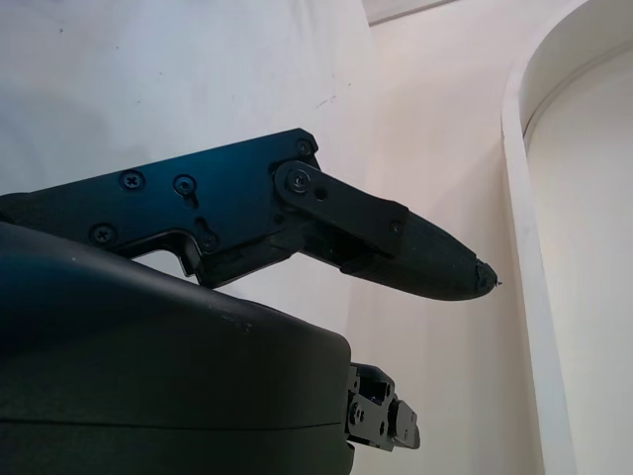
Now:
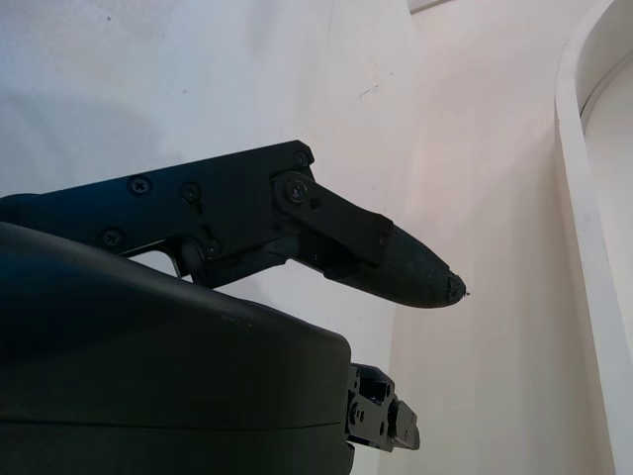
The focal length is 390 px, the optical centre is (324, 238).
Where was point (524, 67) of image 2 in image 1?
[475, 85]
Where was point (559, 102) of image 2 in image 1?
[504, 120]
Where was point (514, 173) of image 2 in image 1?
[464, 184]
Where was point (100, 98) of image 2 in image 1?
[51, 97]
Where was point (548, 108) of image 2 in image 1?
[496, 124]
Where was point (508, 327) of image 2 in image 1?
[455, 330]
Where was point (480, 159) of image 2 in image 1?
[433, 170]
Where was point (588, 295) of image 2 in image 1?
[526, 300]
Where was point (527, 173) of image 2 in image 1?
[476, 185]
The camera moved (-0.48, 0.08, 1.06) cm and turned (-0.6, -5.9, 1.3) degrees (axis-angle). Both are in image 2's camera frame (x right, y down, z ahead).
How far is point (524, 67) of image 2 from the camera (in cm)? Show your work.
In image 1: (475, 85)
Lens distortion: small
Corrected for the turn = (475, 85) rotated by (0.6, 5.9, -1.3) degrees = (520, 69)
Shift in x = 520 - 524 = -4 px, too small to triangulate
Estimated depth: about 85.3 cm
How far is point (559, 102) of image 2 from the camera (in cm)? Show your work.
In image 1: (504, 120)
Lens distortion: small
Corrected for the turn = (504, 120) rotated by (0.6, 5.9, -1.3) degrees = (553, 104)
Shift in x = 553 - 559 = -6 px, too small to triangulate
Estimated depth: about 62.9 cm
